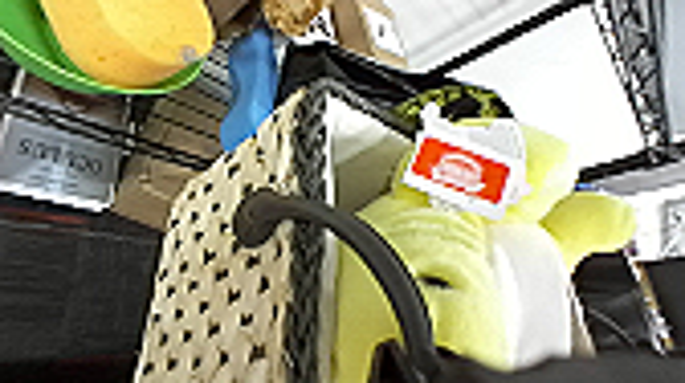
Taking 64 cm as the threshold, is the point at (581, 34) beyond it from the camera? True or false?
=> true
